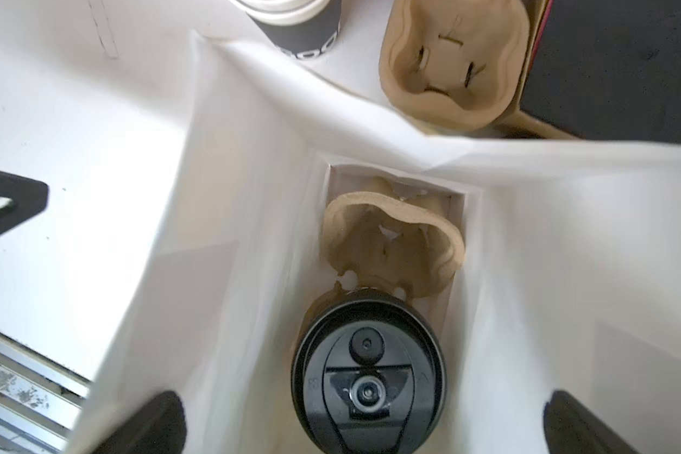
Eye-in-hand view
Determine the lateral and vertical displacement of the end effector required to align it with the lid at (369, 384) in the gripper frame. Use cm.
Move the gripper 0.4 cm to the right and 5.9 cm down.
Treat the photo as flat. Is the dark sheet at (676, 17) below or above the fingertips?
The dark sheet at (676, 17) appears above the fingertips in the photo.
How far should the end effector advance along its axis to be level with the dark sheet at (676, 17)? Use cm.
Approx. 25.5 cm.
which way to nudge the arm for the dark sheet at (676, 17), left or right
Right, I think.
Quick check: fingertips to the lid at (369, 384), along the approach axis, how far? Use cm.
Close to 5.7 cm.
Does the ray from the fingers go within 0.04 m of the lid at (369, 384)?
No
